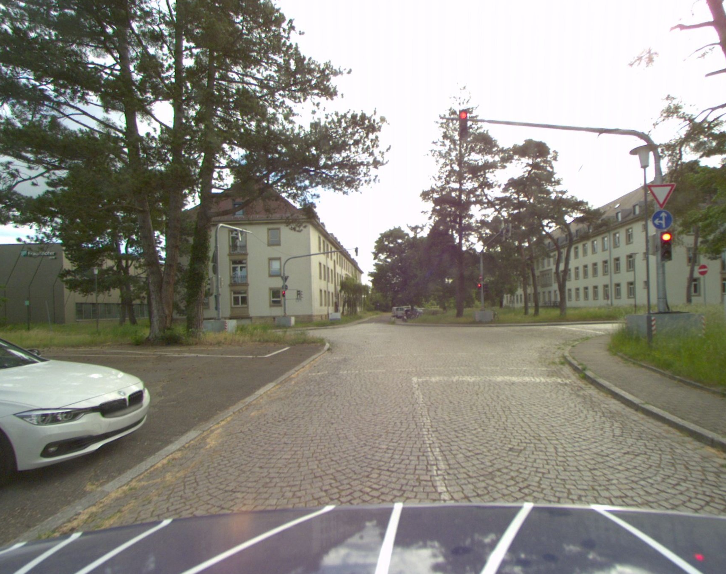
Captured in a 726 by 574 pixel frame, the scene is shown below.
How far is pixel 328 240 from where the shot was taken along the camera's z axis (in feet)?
186

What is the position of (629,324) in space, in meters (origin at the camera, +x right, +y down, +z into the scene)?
(8.26, 1.14, 11.11)

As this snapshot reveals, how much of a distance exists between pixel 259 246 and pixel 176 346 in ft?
99.1

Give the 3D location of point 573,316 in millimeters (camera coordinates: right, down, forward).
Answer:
(17566, 2431, 30380)

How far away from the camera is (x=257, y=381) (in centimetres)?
944

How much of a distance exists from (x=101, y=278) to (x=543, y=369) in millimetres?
42525

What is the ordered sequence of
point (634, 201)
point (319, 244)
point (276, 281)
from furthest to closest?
point (634, 201) > point (319, 244) > point (276, 281)

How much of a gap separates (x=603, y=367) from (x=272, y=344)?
1270 centimetres

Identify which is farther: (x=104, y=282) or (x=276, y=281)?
(x=276, y=281)

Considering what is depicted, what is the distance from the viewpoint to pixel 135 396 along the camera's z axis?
16.8 feet

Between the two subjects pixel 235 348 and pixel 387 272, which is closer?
pixel 235 348

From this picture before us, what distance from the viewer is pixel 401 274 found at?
165 ft

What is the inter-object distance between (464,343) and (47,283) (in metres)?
51.6

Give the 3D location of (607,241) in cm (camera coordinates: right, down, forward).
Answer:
(3527, -650, 5265)

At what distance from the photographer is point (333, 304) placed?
5813 centimetres

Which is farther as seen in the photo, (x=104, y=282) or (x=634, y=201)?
(x=634, y=201)

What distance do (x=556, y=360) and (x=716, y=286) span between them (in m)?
45.8

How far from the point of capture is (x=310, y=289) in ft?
148

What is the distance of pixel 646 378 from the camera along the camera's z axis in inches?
292

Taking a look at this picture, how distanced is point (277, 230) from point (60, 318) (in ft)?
86.6

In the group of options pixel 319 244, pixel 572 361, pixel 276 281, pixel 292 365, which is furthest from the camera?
pixel 319 244

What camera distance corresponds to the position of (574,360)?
10.4 meters

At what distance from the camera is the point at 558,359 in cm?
1135
